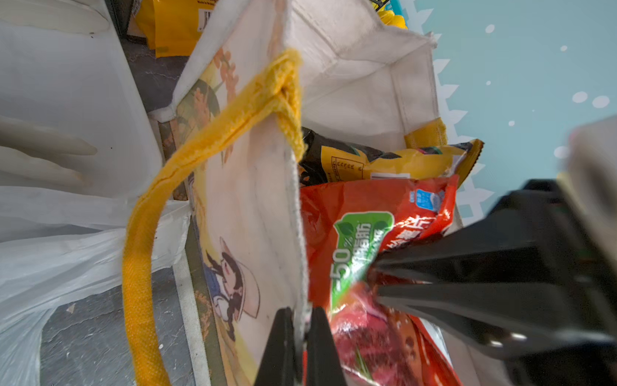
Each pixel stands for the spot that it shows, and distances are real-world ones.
est. distance point column 552, row 312 to point column 543, row 271 = 2 centimeters.
est. distance point column 562, row 20 to point column 593, row 94 = 14 centimeters.
est. distance point column 414, row 86 to point column 289, row 85 = 14 centimeters.
farther object (point column 543, row 271 | point column 141, row 119) = Point column 141, row 119.
farther object (point column 414, row 86 | point column 552, row 312) = Point column 414, row 86.
